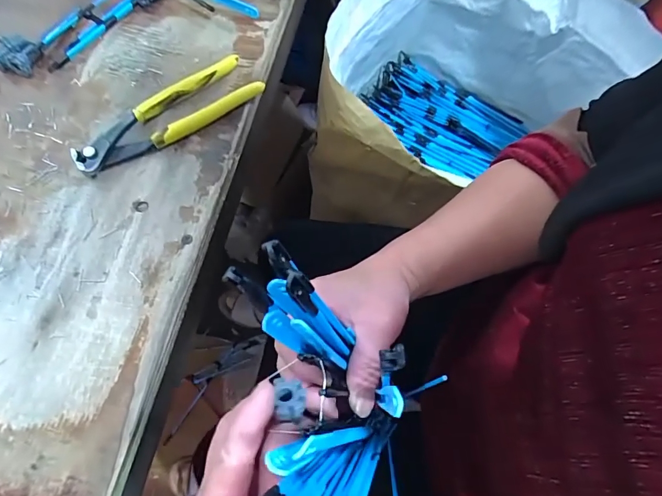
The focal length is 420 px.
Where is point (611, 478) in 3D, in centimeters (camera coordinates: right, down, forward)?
(10.8, 8.9, 17.0)

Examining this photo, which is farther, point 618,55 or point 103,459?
point 618,55

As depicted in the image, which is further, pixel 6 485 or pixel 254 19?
pixel 254 19

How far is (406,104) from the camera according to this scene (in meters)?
0.721

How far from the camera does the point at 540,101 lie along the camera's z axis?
71.9cm

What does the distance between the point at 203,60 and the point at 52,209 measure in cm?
19.5

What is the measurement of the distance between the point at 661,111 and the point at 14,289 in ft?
1.343

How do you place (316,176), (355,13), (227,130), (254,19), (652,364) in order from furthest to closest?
(316,176) → (355,13) → (254,19) → (227,130) → (652,364)

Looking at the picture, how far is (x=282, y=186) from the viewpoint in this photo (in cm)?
102.6

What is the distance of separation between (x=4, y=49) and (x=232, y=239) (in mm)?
618

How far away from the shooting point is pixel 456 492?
0.317 metres

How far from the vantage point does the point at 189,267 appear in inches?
11.78

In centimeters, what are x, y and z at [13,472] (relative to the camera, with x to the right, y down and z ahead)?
(-19.3, 13.6, 24.1)

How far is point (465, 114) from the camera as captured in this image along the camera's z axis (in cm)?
73.8

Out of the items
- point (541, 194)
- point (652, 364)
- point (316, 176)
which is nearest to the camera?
point (652, 364)

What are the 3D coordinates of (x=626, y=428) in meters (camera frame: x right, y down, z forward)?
(0.111, 0.068, 0.166)

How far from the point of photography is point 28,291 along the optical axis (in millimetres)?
292

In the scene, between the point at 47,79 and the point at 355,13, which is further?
the point at 355,13

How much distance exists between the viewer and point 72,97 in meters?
0.368

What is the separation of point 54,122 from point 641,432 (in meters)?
0.451

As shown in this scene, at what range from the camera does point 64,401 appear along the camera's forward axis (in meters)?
0.258

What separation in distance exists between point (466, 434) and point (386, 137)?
27.7 centimetres

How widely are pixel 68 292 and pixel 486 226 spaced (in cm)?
30.6
